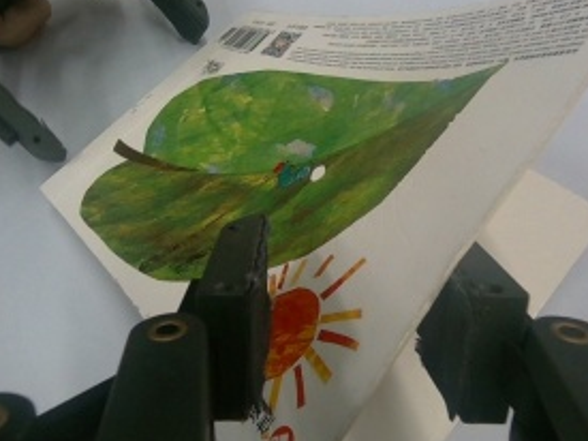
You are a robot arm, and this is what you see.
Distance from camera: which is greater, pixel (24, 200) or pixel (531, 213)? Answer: Pixel (24, 200).
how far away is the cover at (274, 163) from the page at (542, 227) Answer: About 102 mm.
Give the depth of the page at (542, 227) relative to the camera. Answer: About 167 mm.
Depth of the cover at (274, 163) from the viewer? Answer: About 182 mm.
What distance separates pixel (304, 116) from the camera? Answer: About 189 mm.
